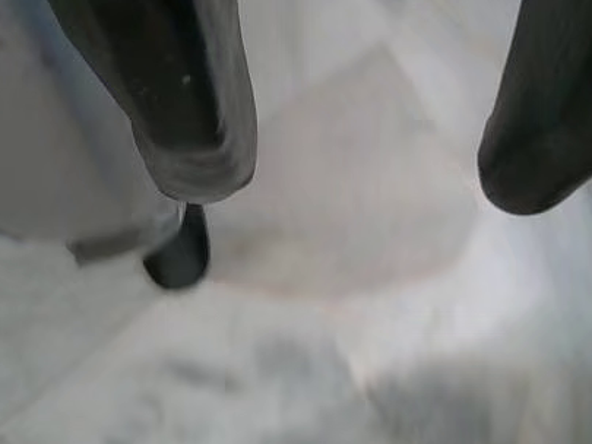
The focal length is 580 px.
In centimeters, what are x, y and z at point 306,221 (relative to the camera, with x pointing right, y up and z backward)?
(1.1, 0.1, -60.9)

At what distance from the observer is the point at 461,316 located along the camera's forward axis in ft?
2.034

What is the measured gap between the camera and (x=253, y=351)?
589 millimetres

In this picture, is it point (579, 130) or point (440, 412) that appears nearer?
point (579, 130)

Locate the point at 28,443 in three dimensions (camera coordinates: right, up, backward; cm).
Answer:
(-25.0, -20.7, -55.8)

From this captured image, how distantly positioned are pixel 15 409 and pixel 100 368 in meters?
0.083

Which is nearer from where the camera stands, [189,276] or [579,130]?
[579,130]

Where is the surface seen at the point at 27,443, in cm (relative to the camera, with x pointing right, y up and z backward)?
(-25.2, -20.7, -55.7)

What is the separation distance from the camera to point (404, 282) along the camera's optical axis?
616 millimetres

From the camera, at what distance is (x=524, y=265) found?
63.6 cm

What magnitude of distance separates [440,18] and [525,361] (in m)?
0.400

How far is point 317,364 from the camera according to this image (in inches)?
23.46

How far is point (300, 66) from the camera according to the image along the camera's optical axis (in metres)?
0.623

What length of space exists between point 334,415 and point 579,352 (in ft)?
0.946

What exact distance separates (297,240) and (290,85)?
6.61 inches

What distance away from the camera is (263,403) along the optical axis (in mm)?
586

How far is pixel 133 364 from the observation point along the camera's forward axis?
1.885ft

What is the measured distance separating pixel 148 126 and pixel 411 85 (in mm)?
604

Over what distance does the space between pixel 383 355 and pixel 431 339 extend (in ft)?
0.182

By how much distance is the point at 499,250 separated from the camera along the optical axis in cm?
63.3

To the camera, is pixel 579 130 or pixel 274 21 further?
pixel 274 21
